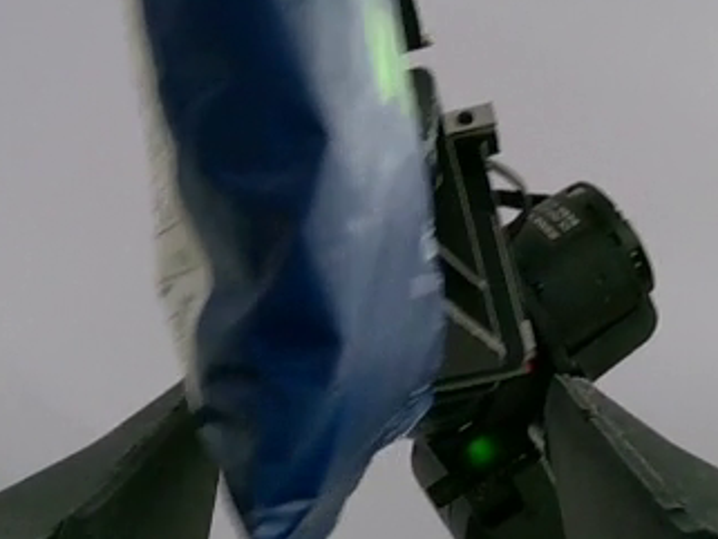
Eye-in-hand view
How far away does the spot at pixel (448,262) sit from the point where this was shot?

About 0.246m.

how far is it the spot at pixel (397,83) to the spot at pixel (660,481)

That's roughly 0.056m.

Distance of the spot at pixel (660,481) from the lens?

Maybe 0.096m.

